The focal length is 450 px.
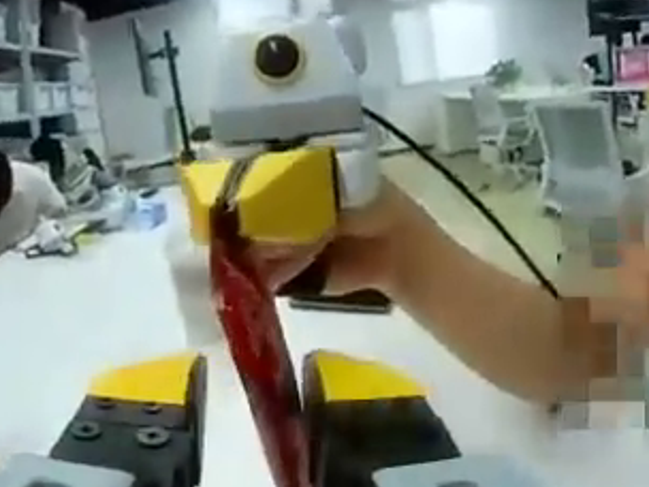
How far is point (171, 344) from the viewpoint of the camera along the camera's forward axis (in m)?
0.63

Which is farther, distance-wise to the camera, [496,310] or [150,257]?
[150,257]

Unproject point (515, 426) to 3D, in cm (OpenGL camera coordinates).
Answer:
(19.1, -18.9, -39.6)

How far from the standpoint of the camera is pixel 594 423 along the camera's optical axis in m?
0.36

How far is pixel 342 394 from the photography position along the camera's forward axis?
92 millimetres

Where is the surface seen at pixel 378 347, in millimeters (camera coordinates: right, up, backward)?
(73, -138, -584)

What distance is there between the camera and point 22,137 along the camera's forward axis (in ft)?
9.65

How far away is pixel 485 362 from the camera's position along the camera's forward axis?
0.32 m

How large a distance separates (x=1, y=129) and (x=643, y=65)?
4.51 meters

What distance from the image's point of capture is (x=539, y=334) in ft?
1.02

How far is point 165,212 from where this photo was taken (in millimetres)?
1363

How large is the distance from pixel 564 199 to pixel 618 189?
1.013 feet

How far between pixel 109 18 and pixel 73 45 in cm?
80.3

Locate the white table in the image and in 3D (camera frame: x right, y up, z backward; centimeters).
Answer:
(60, 325), at (-45.1, -16.6, -68.9)

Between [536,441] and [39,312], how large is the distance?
825 mm

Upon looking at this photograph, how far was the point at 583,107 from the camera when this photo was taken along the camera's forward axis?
154.7 cm

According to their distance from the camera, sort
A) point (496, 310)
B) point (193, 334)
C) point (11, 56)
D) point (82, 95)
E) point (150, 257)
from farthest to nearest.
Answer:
point (82, 95) → point (11, 56) → point (150, 257) → point (193, 334) → point (496, 310)

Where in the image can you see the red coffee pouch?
[259, 357]

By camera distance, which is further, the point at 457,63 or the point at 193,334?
the point at 457,63
